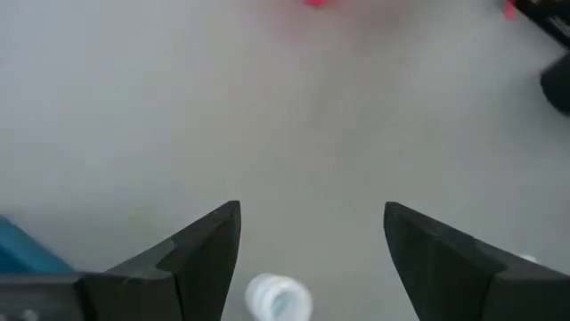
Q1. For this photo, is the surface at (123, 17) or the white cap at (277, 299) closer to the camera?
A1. The white cap at (277, 299).

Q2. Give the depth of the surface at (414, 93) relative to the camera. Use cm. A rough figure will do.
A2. 33 cm.

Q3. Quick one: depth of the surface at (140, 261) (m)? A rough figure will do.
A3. 0.06 m.

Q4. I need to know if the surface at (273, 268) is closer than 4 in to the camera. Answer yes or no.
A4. No.

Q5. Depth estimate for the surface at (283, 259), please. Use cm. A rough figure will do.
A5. 24 cm.

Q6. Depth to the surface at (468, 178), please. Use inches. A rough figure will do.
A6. 12 in.

